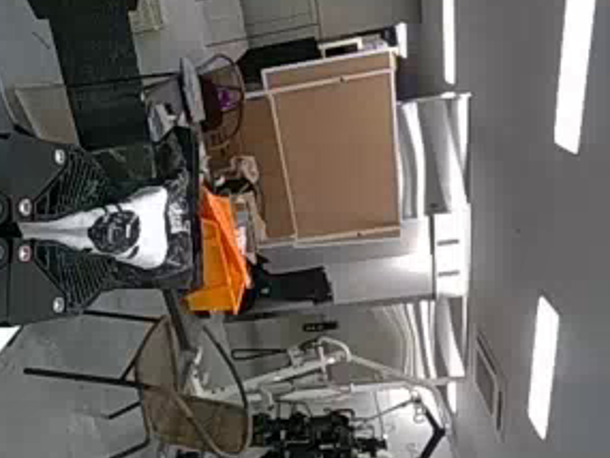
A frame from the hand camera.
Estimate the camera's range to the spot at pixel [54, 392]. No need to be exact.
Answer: roughly 187 centimetres
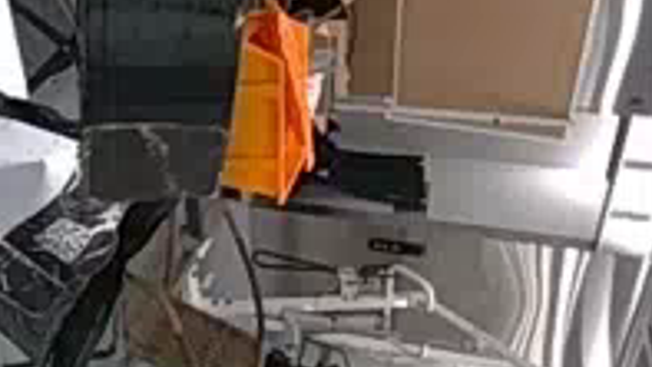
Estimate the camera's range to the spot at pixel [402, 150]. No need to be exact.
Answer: roughly 545 centimetres
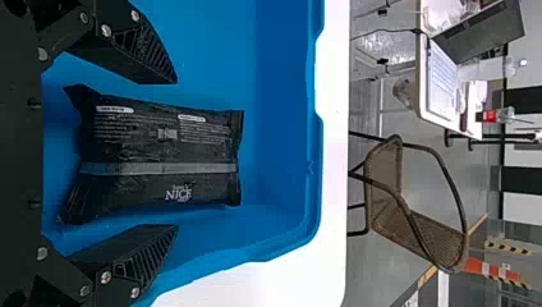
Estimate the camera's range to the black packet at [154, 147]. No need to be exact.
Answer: roughly 19 centimetres
